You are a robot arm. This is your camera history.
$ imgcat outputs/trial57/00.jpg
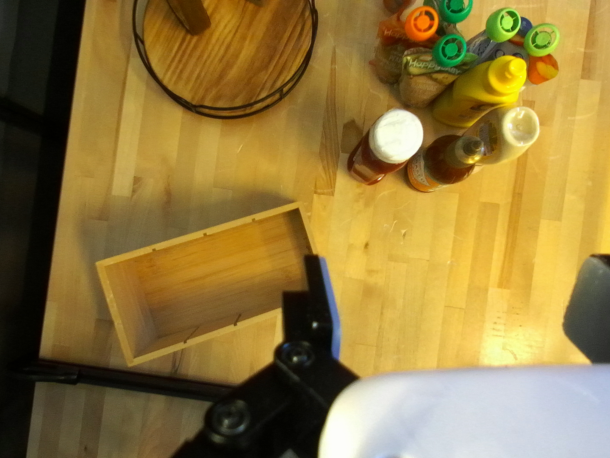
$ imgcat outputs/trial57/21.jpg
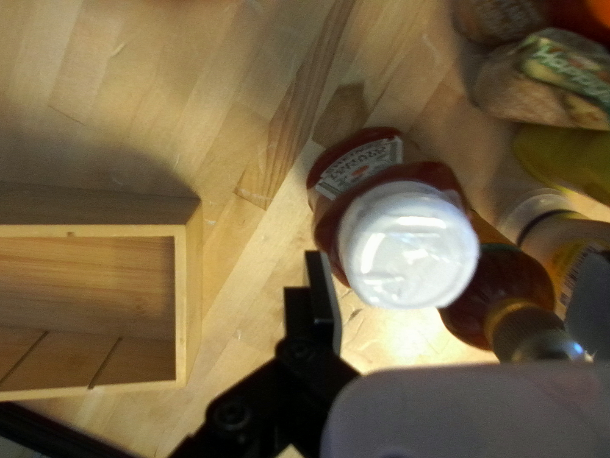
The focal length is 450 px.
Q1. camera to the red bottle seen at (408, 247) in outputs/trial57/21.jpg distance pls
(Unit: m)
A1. 0.177 m

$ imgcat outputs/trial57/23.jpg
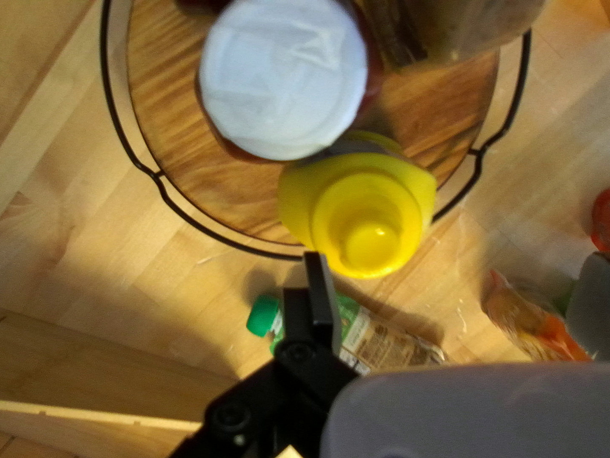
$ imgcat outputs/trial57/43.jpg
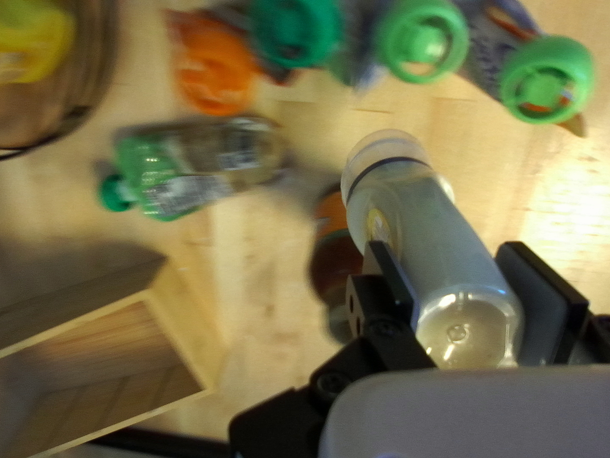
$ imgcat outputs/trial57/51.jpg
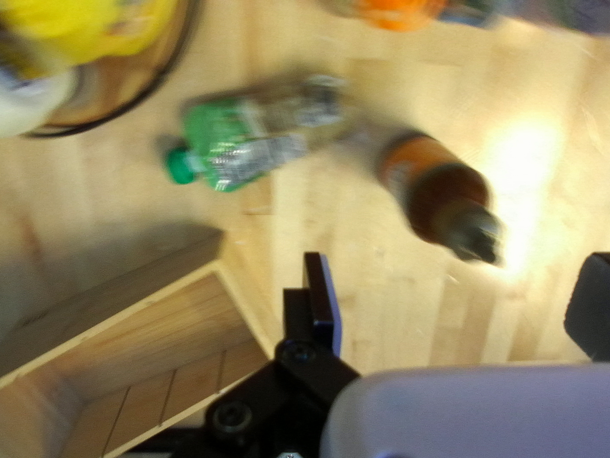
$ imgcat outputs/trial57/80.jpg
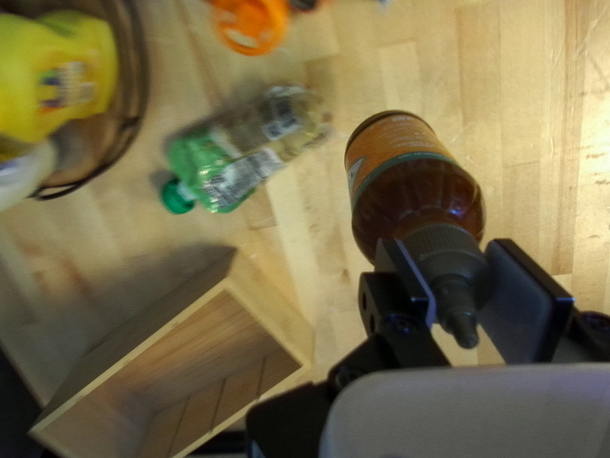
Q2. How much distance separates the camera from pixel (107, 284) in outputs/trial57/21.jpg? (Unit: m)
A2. 0.335 m

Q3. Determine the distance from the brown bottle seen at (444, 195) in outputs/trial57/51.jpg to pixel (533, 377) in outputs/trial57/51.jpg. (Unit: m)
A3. 0.209 m

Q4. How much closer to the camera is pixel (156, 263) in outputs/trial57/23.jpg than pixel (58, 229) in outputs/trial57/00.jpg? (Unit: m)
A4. 0.260 m

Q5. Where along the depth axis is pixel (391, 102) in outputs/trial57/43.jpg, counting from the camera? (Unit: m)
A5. 0.329 m

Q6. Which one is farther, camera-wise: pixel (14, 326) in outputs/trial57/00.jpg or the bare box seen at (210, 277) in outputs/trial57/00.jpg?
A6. pixel (14, 326) in outputs/trial57/00.jpg

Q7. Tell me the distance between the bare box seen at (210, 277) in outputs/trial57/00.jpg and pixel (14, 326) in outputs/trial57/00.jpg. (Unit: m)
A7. 0.428 m

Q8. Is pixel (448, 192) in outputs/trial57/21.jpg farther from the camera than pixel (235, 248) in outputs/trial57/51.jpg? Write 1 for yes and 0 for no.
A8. 0

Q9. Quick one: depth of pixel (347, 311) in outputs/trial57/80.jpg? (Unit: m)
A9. 0.461 m

